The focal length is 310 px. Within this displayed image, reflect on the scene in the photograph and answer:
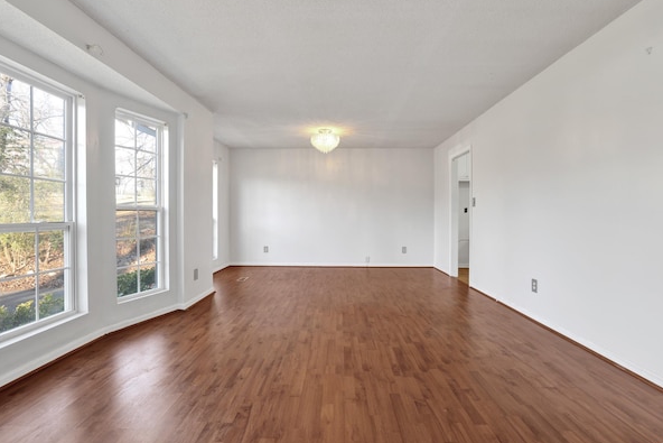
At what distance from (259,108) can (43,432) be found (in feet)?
12.7

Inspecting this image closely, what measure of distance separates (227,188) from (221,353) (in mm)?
4958

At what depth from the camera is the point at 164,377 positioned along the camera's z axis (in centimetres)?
220

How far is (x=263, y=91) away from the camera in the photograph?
3753 millimetres

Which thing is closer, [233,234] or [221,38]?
[221,38]

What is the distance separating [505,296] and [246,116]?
4405 mm

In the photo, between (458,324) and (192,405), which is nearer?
(192,405)

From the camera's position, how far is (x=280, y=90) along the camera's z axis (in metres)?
3.71

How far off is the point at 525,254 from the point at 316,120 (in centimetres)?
345

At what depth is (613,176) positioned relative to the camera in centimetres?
238

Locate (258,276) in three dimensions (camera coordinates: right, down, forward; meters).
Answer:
(-1.40, 1.05, 5.87)

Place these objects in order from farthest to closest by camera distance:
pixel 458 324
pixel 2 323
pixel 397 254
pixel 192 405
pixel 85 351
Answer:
pixel 397 254
pixel 458 324
pixel 85 351
pixel 2 323
pixel 192 405

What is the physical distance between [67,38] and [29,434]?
246 cm

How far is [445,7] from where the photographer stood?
7.21ft

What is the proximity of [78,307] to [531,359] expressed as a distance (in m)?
3.90

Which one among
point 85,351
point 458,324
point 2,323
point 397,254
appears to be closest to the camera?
point 2,323

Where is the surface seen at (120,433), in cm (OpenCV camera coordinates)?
(-111, 111, 162)

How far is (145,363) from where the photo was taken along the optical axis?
2407mm

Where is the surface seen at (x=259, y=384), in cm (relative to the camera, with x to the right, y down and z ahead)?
(-49, 110, 209)

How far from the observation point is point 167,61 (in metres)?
3.03

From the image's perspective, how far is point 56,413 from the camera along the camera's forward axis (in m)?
1.80

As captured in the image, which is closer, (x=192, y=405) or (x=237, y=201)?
(x=192, y=405)

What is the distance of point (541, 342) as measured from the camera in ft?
9.10
